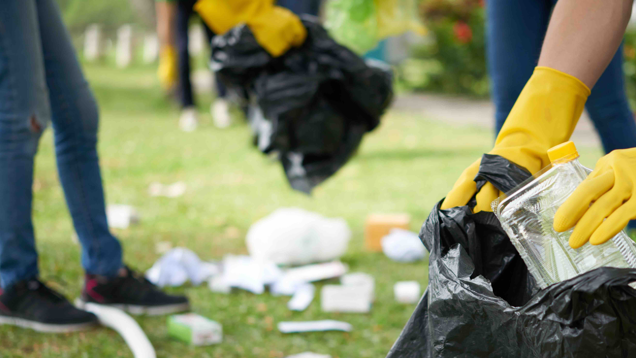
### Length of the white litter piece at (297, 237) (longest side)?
About 0.8 feet.

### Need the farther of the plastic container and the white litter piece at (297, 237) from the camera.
The white litter piece lies farther out.

